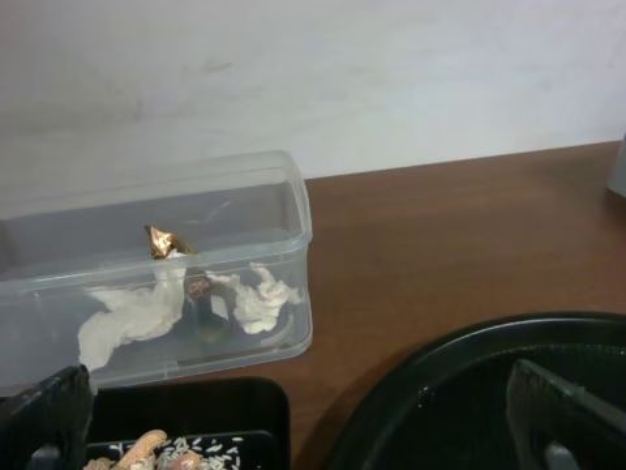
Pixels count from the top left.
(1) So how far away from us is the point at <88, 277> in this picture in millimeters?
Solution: 263 millimetres
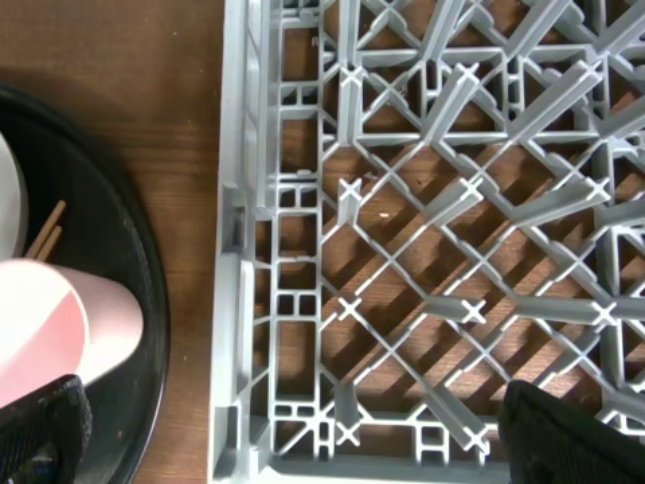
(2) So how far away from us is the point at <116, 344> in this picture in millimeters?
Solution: 242 millimetres
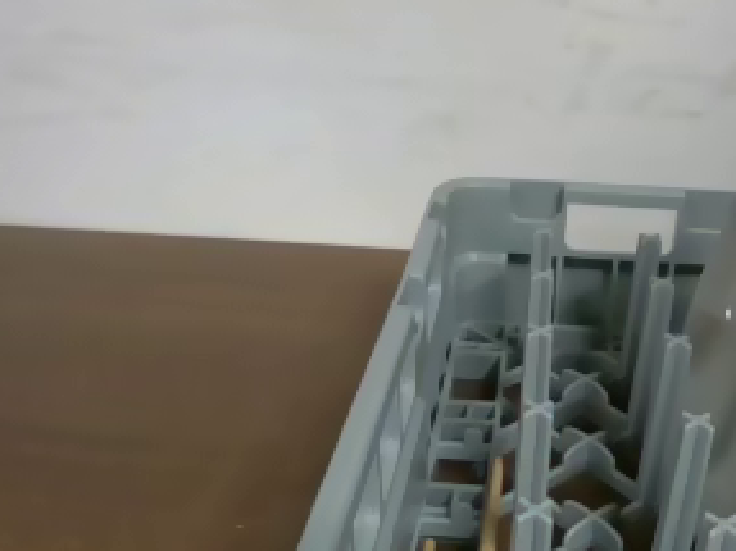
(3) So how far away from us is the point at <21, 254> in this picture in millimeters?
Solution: 657 millimetres
